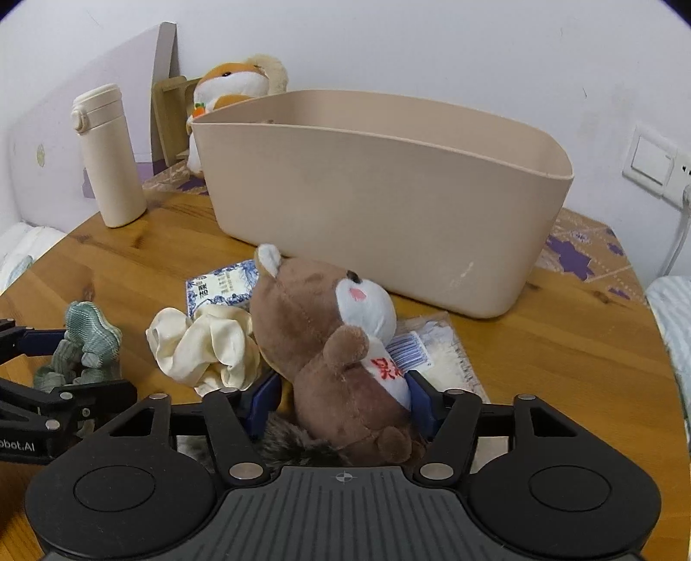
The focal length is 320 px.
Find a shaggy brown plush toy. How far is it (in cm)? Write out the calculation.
Position in the image: (322, 324)
Edges: (272, 366), (387, 343)
Span in pixels = √((387 - 272)² + (366 - 343)²) = 117 px
Real span ≈ 4.8 cm
Distance from the camera = focal length · real span / span in pixels = 320 · 4.8 / 117 = 13.1 cm
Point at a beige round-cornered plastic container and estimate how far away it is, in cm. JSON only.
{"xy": [437, 201], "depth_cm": 16.3}
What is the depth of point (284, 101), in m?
0.320
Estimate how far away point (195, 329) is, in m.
0.152
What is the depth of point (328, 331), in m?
0.122
